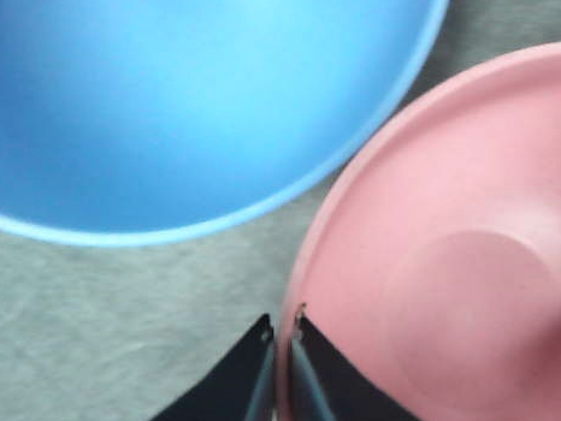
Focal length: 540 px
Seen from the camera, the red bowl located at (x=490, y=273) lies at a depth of 17 cm.
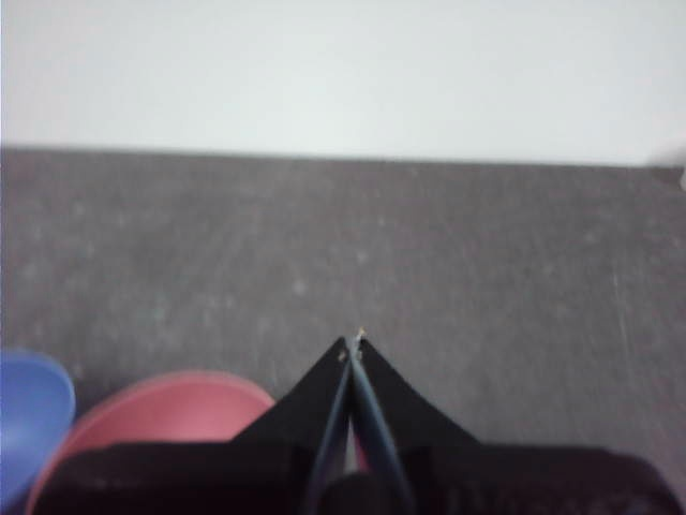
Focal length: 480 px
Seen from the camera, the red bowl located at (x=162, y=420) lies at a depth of 34 cm.
